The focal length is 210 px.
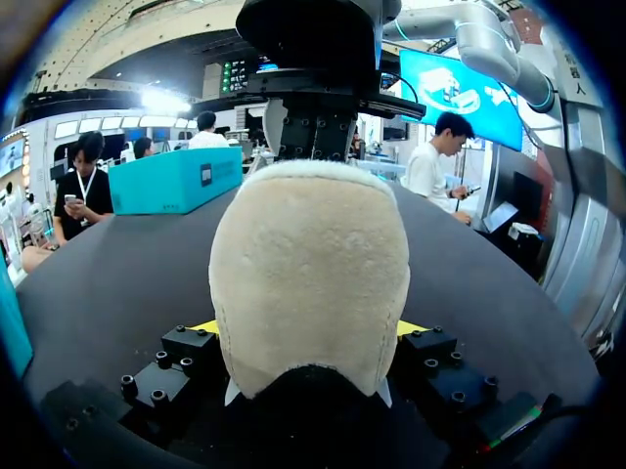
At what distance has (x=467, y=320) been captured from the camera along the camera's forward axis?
0.469ft

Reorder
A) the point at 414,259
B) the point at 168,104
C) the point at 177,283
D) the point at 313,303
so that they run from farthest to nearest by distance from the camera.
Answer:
1. the point at 168,104
2. the point at 414,259
3. the point at 177,283
4. the point at 313,303

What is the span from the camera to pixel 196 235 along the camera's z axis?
0.960 ft

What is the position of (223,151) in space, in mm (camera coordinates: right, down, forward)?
(-252, -253, 523)

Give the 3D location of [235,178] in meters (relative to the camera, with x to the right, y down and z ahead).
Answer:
(-0.252, -0.203, 0.637)

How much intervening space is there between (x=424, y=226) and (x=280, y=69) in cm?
37.2

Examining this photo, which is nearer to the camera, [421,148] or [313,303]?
[313,303]

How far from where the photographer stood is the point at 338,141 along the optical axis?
0.118 meters

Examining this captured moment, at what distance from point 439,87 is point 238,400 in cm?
177.8

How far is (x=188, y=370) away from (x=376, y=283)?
2.75 inches

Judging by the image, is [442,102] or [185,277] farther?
[442,102]

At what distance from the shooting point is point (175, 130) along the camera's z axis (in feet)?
14.441

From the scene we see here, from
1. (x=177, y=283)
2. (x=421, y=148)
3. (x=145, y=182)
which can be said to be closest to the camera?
(x=177, y=283)

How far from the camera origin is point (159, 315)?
139mm

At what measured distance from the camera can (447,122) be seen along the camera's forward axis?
0.879 m

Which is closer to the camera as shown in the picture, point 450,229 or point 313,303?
point 313,303

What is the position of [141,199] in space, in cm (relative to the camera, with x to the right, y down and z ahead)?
(-41.1, -9.6, 37.0)

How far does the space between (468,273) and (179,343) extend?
0.304 m

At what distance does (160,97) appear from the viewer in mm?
3670

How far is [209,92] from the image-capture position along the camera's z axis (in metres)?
4.449

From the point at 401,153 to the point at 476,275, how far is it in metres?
5.349

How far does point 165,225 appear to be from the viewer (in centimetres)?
32.8

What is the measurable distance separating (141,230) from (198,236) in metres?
0.155
